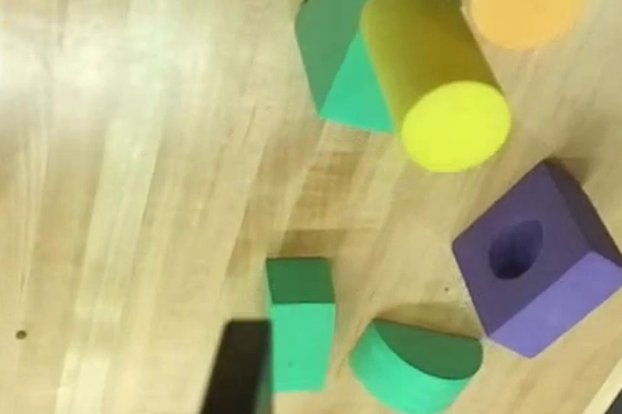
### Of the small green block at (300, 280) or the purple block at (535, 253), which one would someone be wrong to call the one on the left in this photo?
the purple block

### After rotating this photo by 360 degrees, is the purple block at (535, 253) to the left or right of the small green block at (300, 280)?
right

